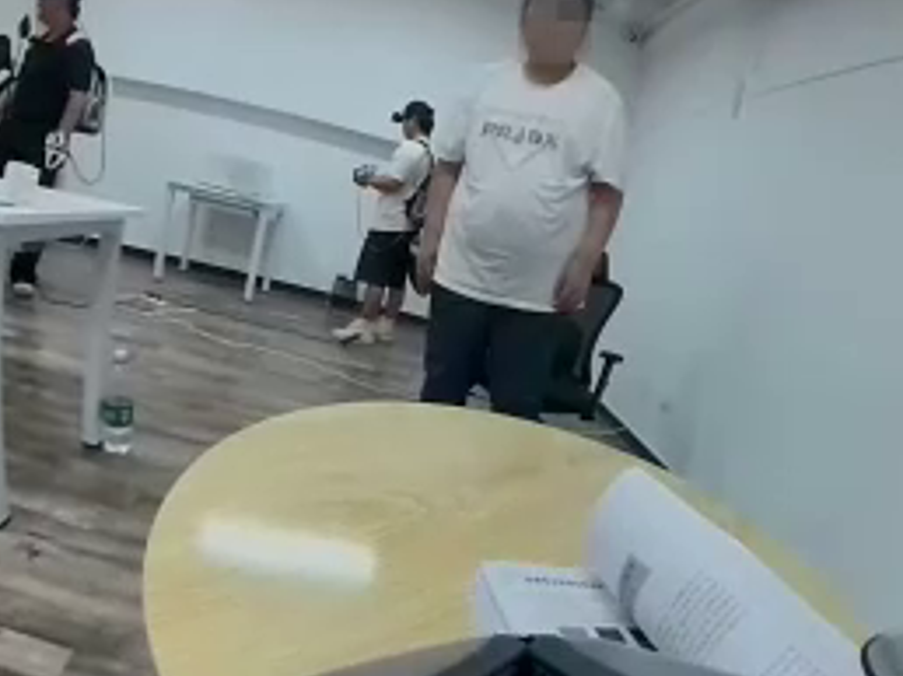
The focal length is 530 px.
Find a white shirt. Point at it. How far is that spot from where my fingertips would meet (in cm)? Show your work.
Where the fingertips would meet: pixel (557, 631), depth ≈ 11.0 cm
White shirt: pixel (540, 187), depth ≈ 138.4 cm
Forward = object depth - fingertip depth = 138.4 - 11.0 = 127.4 cm
Right of the fingertips ≈ 4.6 cm
Down from the fingertips ≈ -60.0 cm
Total distance = √(forward² + right² + down²) = √(127.4² + 4.6² + (-60.0)²) = 140.9 cm
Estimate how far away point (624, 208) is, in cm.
389.7
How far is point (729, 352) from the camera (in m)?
2.40
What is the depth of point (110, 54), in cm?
314.4
